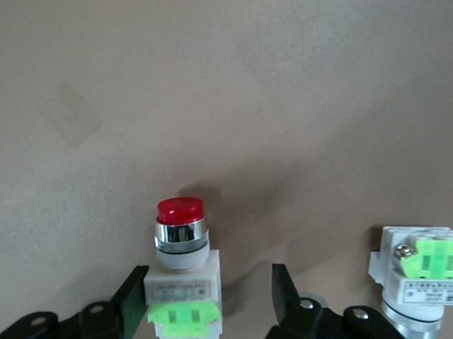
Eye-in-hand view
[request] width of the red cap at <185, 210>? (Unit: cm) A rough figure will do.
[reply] roughly 2 centimeters
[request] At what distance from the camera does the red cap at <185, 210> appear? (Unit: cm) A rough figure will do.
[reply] That's 14 centimeters.
